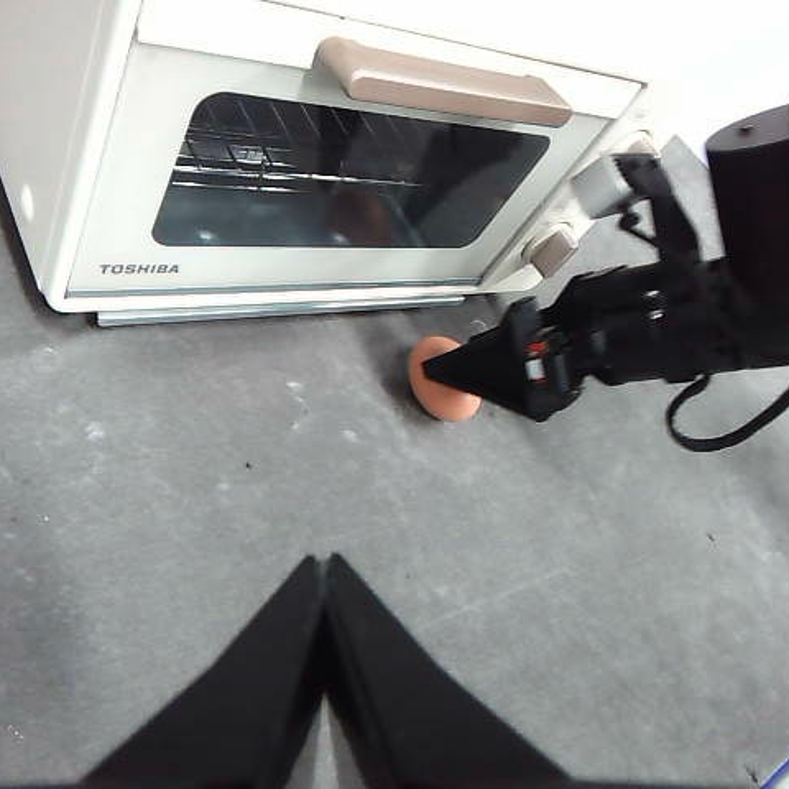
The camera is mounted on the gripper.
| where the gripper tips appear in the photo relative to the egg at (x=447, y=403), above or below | below |
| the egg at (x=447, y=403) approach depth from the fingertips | 332 millimetres |
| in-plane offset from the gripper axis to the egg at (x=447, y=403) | 76 millimetres to the right, then 98 millimetres down |
